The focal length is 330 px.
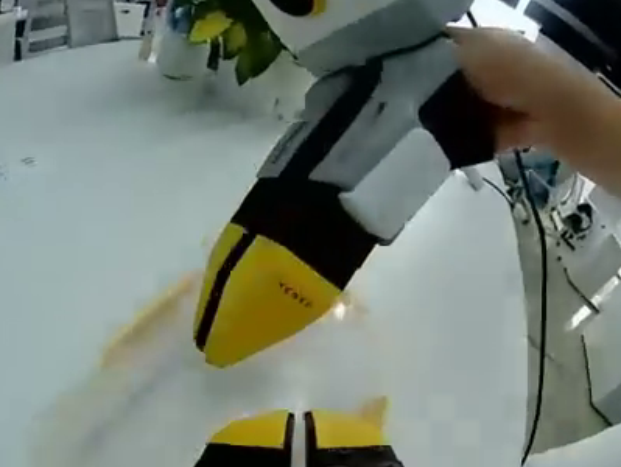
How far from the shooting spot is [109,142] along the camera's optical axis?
13.64 inches

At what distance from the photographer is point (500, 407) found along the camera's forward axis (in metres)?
0.25

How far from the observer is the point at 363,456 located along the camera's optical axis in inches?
2.97

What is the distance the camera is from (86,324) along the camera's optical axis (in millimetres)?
182

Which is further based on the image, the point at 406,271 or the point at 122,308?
the point at 406,271

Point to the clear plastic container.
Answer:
(111, 410)

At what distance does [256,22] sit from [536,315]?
2.46 meters

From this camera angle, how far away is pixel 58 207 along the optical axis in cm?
24.4

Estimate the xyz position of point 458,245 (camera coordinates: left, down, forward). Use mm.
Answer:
(-216, 14, 449)

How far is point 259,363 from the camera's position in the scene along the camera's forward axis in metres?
0.21

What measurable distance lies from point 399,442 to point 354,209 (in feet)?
0.65

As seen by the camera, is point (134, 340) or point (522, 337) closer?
point (134, 340)

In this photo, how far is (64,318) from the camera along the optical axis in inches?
6.97

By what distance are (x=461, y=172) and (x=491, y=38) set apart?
0.72 m

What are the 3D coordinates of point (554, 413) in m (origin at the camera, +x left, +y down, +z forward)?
(-1.446, 1.005, 1.305)

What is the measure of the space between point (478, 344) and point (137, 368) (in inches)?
12.59

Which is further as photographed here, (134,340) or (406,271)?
(406,271)

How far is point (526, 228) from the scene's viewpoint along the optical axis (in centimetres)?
307.2

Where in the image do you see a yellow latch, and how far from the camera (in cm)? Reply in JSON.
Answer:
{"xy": [153, 327], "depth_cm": 20.4}
